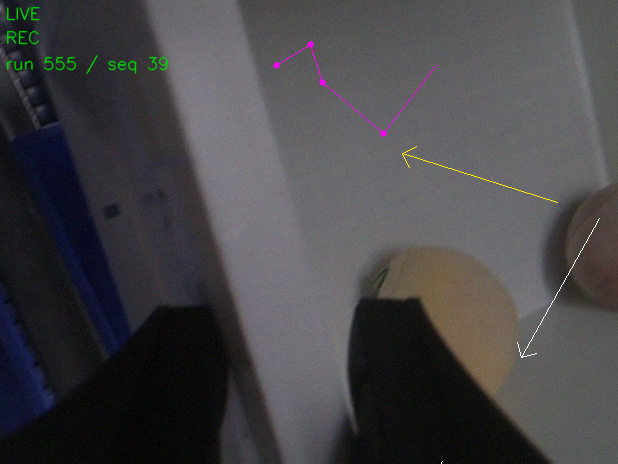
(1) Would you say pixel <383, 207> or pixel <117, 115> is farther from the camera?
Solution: I think pixel <383, 207>.
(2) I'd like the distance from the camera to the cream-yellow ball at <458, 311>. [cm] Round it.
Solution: Somewhere near 33cm.
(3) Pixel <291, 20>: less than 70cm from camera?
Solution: yes
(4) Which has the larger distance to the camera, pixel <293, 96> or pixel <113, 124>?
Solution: Pixel <293, 96> is farther.
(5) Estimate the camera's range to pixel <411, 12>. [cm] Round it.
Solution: The camera is 36cm from pixel <411, 12>.
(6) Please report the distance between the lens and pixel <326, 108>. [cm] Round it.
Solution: Somewhere near 34cm.
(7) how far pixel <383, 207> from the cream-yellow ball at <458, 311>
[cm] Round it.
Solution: I'd say 7cm.
